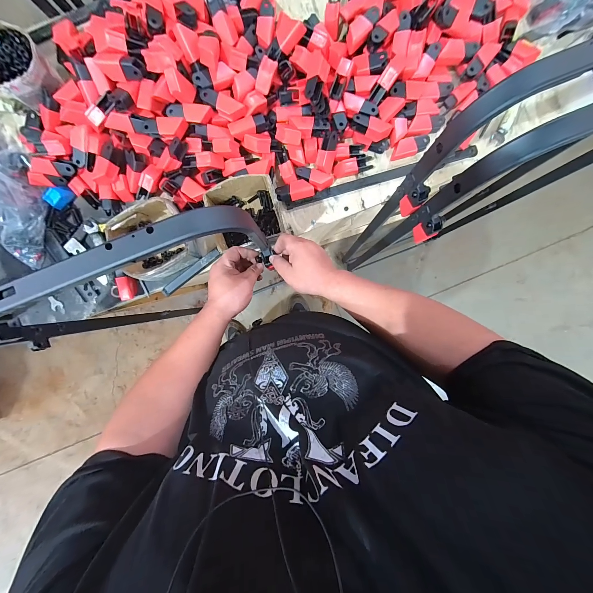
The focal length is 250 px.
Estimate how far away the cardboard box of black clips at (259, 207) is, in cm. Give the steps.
Edges: (251, 174), (271, 244)
True size ≈ 16.0 cm
Apparent size = √((271 - 251)² + (244 - 174)²) = 73 px
Distance from the camera = focal length · true size / apparent size = 250 · 16.0 / 73 = 54.8 cm
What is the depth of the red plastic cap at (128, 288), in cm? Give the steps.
Edges: (126, 276), (126, 301)
True size ≈ 5.8 cm
Apparent size = 301 - 276 = 25 px
Distance from the camera = focal length · true size / apparent size = 250 · 5.8 / 25 = 58.0 cm
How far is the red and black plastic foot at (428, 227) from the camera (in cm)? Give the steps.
Edges: (413, 237), (445, 220)
True size ≈ 7.3 cm
Apparent size = √((445 - 413)² + (237 - 220)²) = 36 px
Distance from the camera = focal length · true size / apparent size = 250 · 7.3 / 36 = 50.7 cm
